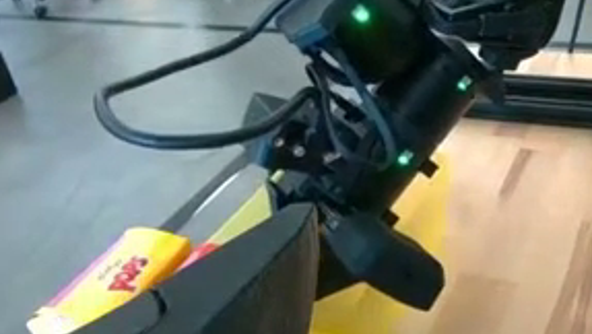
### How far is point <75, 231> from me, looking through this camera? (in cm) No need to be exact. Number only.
224

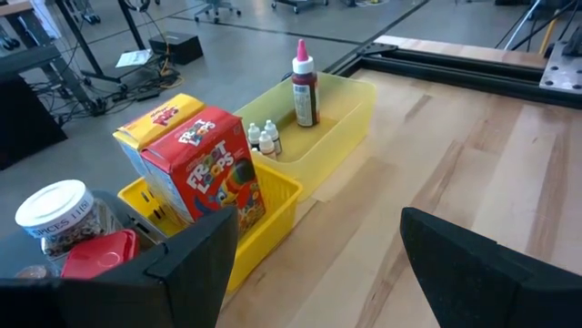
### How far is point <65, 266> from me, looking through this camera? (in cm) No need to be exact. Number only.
19

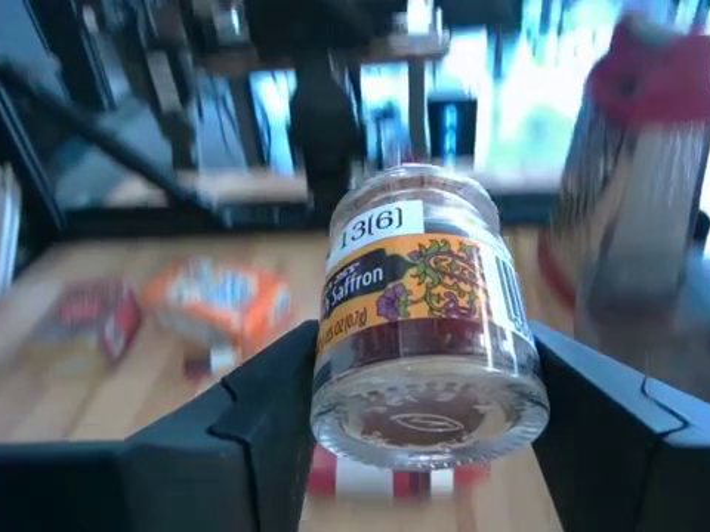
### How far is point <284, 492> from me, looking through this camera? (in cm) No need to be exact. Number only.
8

